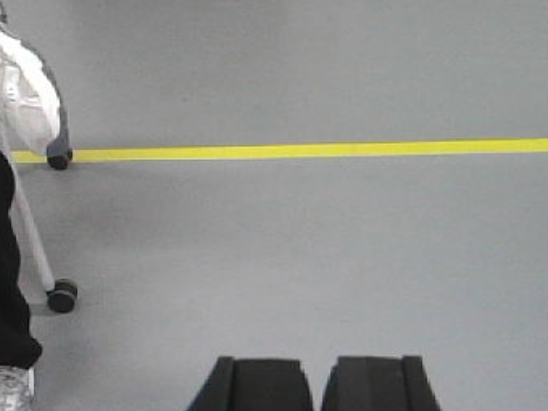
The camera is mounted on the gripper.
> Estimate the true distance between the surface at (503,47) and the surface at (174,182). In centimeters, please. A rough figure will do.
103
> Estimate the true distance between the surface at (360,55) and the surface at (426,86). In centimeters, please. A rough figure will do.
27
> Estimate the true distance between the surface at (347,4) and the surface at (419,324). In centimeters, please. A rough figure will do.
149
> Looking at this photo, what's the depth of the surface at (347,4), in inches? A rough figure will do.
102
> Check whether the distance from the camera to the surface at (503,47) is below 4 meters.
Yep.
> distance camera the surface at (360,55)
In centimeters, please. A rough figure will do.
227
